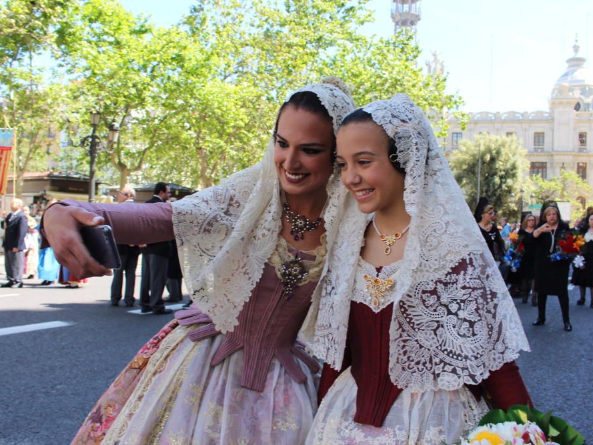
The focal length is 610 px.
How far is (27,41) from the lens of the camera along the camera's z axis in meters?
18.8

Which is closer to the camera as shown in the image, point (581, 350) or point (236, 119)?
point (581, 350)

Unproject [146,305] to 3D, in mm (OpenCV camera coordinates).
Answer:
(-2252, 1251, 9183)

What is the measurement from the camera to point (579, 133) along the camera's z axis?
251 ft

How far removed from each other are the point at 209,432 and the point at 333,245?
75cm

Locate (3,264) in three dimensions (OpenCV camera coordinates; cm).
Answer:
(-824, 118, 1722)

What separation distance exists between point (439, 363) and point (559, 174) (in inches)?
3089

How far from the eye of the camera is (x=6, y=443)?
3.76m

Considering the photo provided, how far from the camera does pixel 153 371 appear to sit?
85.4 inches

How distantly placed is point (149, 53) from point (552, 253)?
17.3 m

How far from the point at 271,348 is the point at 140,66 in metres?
22.2

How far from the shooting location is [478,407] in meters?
1.76

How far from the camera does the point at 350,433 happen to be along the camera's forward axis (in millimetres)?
1822

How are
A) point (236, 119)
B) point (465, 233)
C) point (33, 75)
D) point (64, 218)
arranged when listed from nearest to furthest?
point (64, 218), point (465, 233), point (33, 75), point (236, 119)

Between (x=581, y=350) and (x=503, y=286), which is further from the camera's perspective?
(x=581, y=350)

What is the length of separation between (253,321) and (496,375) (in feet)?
2.80

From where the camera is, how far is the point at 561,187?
59.8 m

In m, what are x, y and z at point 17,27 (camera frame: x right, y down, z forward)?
(-8.27, -5.78, 18.14)

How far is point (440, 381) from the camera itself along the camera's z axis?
1740mm

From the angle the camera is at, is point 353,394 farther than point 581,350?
No

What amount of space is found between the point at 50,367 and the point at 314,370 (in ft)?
13.5

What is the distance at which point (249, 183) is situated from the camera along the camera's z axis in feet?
7.56

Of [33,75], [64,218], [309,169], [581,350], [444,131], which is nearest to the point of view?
[64,218]
